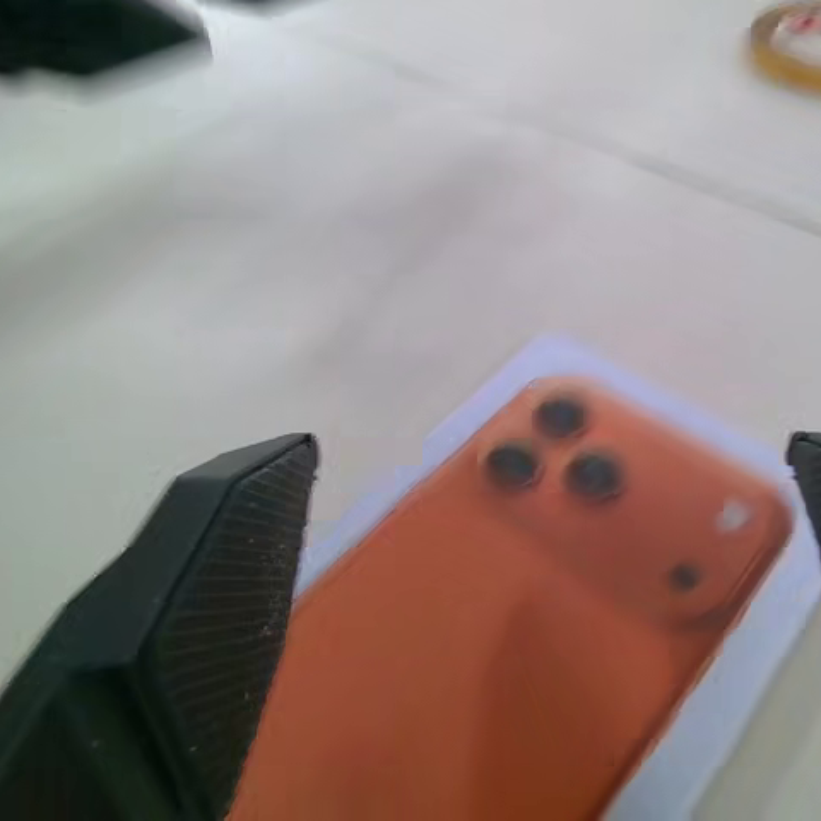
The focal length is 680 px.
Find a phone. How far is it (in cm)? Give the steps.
Position in the image: (495, 657)
Edge pixels: (351, 551), (647, 748)
Apparent span = √((647 − 351)² + (748 − 551)²) = 356 px
True span ≈ 8.1 cm
Depth = focal length × true span / apparent span = 680 × 8.1 / 356 = 15.5 cm
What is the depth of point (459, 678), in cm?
14.2
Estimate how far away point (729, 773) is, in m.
0.14
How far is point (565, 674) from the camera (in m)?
0.14
